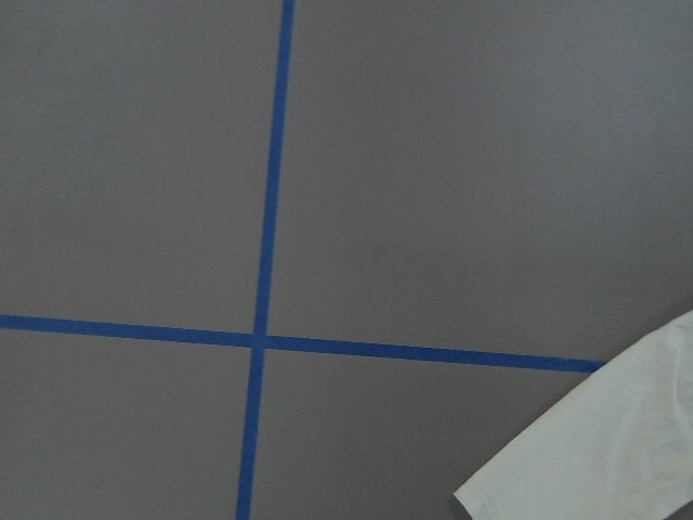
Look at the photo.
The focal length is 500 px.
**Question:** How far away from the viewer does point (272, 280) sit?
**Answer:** About 37.2 centimetres

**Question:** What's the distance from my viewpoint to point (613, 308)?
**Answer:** About 38.2 centimetres

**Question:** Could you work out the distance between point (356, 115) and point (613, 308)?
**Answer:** About 24.7 centimetres

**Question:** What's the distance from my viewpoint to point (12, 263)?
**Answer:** About 36.4 centimetres

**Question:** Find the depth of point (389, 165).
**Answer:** About 39.2 centimetres

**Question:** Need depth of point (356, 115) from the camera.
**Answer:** About 39.7 centimetres

